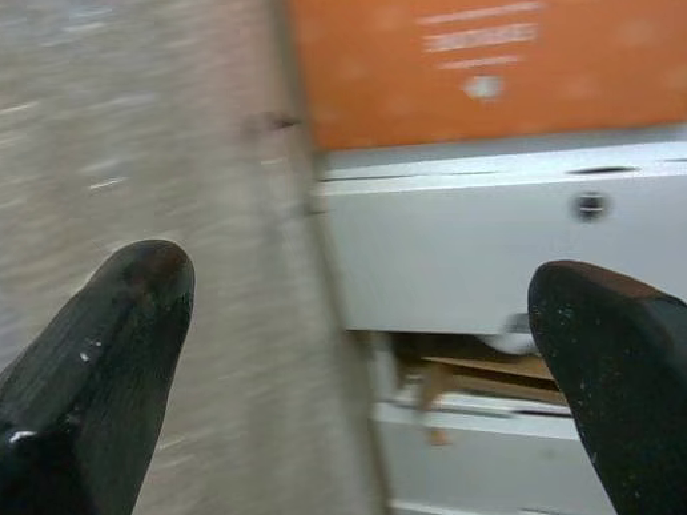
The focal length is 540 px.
Looking at this photo, what's the depth of point (506, 174)?
39.6 cm
Determine whether point (27, 405) is located at a distance greater than 3 cm from the camera.
yes
How far are point (506, 174) and point (598, 177) from each other?
6.1 cm
Tell me how far into the scene point (574, 361) sits, measured from the camera.
8.7 cm
Depth-wise, point (373, 395) or point (490, 109): which comes first?
point (490, 109)
